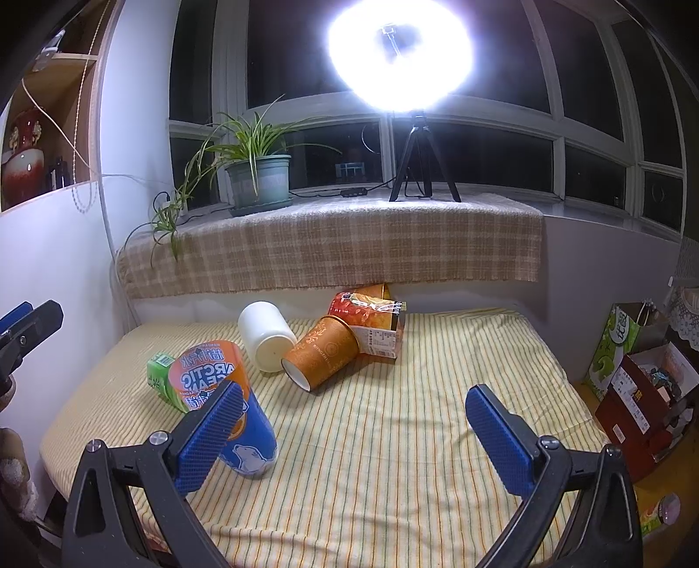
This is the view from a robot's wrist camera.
how far between the orange paper cup @ 321,352 and the striped cloth @ 393,437
[cm]
Answer: Approximately 13.0 centimeters.
How far into the scene is the striped cloth @ 393,437, counting from the camera (cm)?
Answer: Approximately 25.4 centimeters.
Estimate the camera's range to the orange paper cup @ 321,352. [cm]
Answer: Approximately 31.8 centimeters.
Is it the case that the spot at pixel 337,438 lies farther from the camera than the spot at pixel 271,507?
Answer: Yes.
